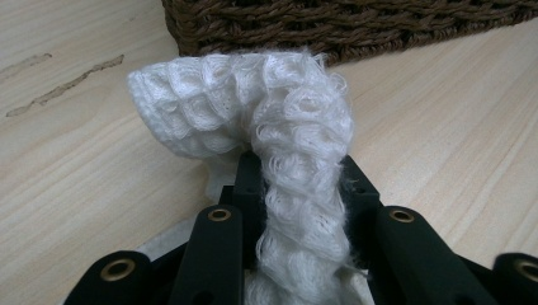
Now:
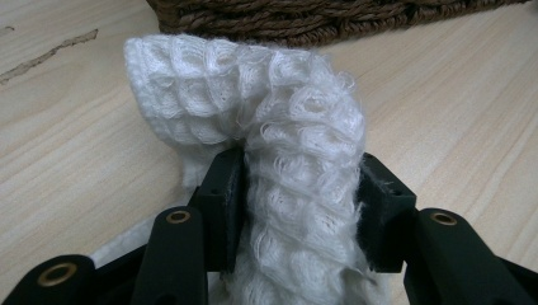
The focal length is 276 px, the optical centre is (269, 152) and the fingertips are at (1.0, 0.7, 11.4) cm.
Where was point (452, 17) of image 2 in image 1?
[445, 40]
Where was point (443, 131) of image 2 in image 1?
[437, 145]
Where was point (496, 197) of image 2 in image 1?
[487, 207]
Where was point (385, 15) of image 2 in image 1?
[382, 41]
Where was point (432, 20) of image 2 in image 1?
[425, 44]
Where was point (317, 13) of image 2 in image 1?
[320, 40]
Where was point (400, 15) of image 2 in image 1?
[396, 40]
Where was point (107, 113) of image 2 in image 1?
[132, 130]
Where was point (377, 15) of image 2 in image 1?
[375, 41]
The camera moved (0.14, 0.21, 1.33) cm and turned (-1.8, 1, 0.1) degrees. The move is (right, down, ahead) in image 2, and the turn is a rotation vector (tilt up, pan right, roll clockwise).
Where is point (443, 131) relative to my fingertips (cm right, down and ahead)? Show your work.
Match in image 1: (437, 145)
Lens distortion: small
Without the rotation = (437, 145) rotated by (1.8, -1, -0.1) degrees = (431, 136)
Disparity in x = 431 - 443 = -12 px
Pixels from centre = 431 - 269 = 162 px
Depth = (focal length * move right - pixels from centre * move ahead) / disparity = (276 * 0.14 - 162 * 1.33) / (-12) = (38.64 - 215.46) / (-12) = -176.82 / (-12) = 14.7 cm
Right of the camera = (x - centre x) * depth / focal length = (443 - 269) * 14.7 / 276 = 9.3 cm
Down from the camera = (y - centre y) * depth / focal length = (131 - 152) * 14.7 / 276 = -1.1 cm
Offset = (right, down, depth) - fingertips = (9.3, -1.1, 14.7) - (1.0, 0.7, 11.4) = (8.3, -1.8, 3.3) cm
Would the fingertips close on that exact spot? no
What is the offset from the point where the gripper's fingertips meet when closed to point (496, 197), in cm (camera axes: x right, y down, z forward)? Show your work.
Match in image 1: (487, 207)
Lens distortion: small
Without the rotation = (487, 207) rotated by (1.8, -1, -0.1) degrees = (478, 197)
Disparity in x = 478 - 496 = -18 px
Pixels from centre = 478 - 269 = 209 px
Depth = (focal length * move right - pixels from centre * move ahead) / disparity = (276 * 0.14 - 209 * 1.33) / (-18) = (38.64 - 277.97) / (-18) = -239.33 / (-18) = 13.3 cm
Right of the camera: about 11.1 cm
Down from the camera: about 2.2 cm
Offset = (right, down, depth) - fingertips = (11.1, 2.2, 13.3) - (1.0, 0.7, 11.4) = (10.1, 1.5, 1.9) cm
Would the fingertips close on that exact spot? no
